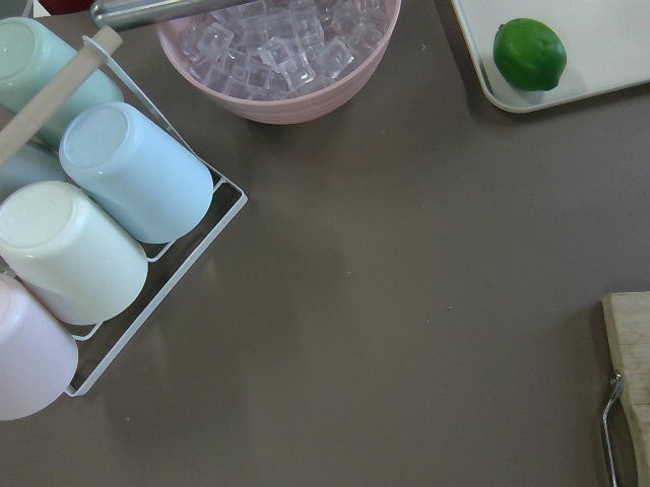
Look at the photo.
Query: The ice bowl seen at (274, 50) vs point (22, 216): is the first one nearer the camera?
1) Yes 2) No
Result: 2
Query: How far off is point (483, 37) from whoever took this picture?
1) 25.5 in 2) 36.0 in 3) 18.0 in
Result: 3
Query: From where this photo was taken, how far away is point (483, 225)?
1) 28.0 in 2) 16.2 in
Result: 2
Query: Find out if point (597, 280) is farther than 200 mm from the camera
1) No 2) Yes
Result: 2
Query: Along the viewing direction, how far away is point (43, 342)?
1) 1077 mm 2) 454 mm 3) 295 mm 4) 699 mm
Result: 3
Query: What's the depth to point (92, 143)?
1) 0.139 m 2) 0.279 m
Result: 2
